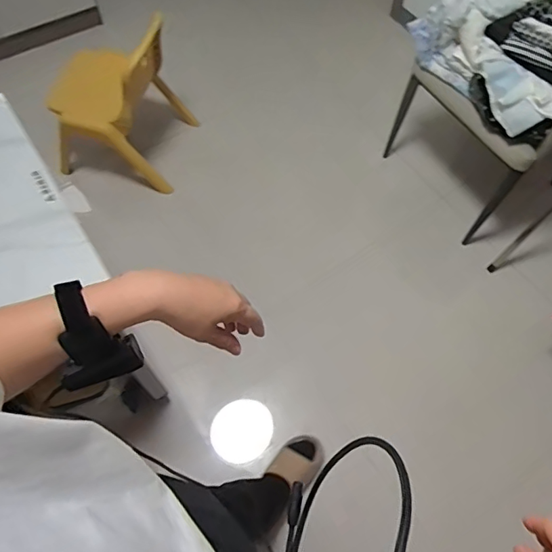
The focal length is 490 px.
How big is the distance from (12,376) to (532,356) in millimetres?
1576

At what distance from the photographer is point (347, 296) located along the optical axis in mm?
1733

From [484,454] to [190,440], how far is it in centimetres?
93.5

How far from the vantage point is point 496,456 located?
1.57m

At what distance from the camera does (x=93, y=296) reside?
44.0cm

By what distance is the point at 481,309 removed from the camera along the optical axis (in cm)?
167.0

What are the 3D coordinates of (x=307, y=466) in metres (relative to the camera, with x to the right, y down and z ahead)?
(0.084, 0.491, 1.294)

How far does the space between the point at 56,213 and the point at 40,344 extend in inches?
21.34

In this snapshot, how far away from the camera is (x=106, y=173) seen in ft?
6.13

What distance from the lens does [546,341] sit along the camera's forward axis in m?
1.55

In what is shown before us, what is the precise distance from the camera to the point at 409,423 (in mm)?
1719

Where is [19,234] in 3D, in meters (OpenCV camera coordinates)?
(-0.443, -0.073, 0.869)

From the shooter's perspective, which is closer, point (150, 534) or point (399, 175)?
point (150, 534)

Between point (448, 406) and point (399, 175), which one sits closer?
point (448, 406)

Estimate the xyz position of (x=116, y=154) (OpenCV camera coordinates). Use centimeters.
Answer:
(-56.9, -43.9, 175.9)

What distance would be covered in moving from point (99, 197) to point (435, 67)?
1.35m

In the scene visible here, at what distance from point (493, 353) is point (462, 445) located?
0.32 metres

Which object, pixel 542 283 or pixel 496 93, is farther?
pixel 542 283

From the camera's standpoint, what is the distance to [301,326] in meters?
1.76

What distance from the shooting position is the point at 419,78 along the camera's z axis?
1.53m

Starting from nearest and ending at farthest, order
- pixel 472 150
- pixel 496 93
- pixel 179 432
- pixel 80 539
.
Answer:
pixel 80 539 < pixel 496 93 < pixel 179 432 < pixel 472 150

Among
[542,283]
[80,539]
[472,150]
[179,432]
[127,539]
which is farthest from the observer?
[472,150]

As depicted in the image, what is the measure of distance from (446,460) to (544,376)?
0.42 metres
